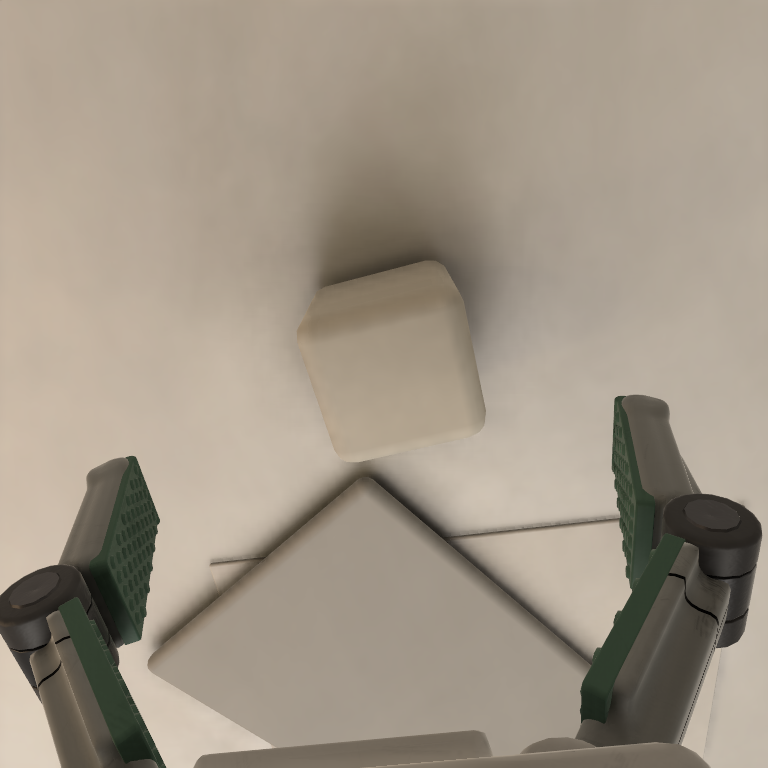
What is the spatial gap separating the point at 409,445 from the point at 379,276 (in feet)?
0.22

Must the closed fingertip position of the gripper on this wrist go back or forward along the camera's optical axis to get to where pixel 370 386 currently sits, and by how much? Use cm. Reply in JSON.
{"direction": "forward", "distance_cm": 2.0}

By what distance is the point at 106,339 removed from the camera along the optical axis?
0.758 feet

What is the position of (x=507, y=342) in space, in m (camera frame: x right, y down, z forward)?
(0.055, -0.018, 0.232)

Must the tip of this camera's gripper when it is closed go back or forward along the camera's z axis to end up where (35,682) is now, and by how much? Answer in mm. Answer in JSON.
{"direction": "back", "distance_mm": 53}

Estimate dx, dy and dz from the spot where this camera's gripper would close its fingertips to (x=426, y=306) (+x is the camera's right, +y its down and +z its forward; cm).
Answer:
(1.6, -4.8, 1.0)

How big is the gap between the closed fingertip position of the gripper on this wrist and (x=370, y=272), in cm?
9.4

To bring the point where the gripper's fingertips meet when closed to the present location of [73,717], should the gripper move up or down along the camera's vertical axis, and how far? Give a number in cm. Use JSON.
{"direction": "down", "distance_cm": 3.1}

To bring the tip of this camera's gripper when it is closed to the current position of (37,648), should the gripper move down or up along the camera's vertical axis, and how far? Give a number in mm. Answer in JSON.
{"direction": "down", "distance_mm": 28}

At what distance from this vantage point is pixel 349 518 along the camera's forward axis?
9.90 inches

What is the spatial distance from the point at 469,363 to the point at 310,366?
5.4 cm

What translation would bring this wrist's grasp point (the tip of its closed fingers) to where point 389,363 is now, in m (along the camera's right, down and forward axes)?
(0.004, -0.030, 0.017)

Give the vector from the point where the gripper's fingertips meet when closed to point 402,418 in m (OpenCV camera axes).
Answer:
(0.009, -0.011, 0.025)

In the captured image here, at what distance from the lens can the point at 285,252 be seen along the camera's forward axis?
216mm

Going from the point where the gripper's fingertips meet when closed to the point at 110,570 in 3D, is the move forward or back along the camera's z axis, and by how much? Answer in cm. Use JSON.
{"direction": "back", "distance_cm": 4.4}

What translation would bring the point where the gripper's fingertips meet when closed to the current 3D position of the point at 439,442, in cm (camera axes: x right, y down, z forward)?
(2.3, -0.2, 3.2)

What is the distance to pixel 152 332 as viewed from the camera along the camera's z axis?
0.754 feet

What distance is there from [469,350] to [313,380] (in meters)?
0.05

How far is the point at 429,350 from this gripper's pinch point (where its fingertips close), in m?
0.04

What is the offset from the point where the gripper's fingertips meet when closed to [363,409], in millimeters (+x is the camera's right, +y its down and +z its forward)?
(-4, -14, 24)
